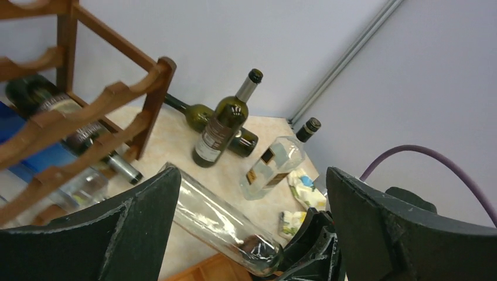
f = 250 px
To be level with the wine rack seen at (50, 125), the gripper must still advance 0.10 m.
Lining my fingers up with the wine rack seen at (50, 125) takes a sideways move of 0.21 m to the left.
